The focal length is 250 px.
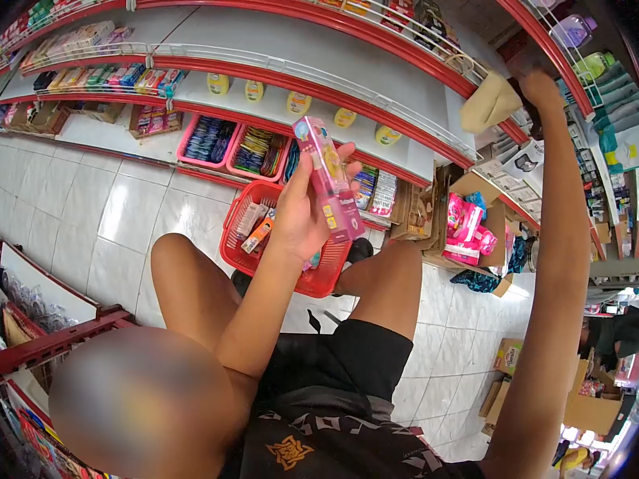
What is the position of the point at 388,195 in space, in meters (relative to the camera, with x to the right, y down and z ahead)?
(0.282, -0.179, 0.964)

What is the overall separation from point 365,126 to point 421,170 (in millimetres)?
239

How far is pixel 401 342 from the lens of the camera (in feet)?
1.554

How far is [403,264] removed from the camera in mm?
532

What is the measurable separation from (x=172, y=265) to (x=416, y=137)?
602mm

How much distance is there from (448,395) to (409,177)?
1369 mm

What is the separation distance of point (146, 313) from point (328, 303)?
768 millimetres

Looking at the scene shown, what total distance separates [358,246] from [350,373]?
2.163 ft

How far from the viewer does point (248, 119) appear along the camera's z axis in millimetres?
620

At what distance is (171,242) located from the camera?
15.76 inches

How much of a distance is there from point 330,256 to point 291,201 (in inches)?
28.04

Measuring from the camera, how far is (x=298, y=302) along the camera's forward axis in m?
0.952

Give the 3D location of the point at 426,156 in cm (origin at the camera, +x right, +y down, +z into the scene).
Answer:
(37.0, -28.3, 75.1)

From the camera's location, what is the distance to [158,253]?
1.271 ft

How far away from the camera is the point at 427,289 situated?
1174mm

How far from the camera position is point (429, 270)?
1.184m

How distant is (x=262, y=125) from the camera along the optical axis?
625 millimetres

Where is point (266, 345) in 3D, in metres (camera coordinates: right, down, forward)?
(-0.077, 0.155, 0.329)
